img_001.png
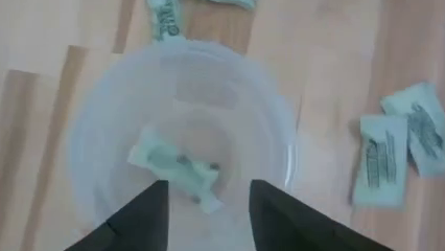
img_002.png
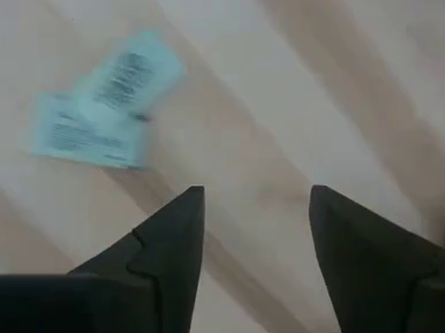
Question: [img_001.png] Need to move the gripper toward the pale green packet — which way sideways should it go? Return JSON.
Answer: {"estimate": "right"}

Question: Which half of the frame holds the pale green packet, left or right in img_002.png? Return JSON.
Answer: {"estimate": "left"}

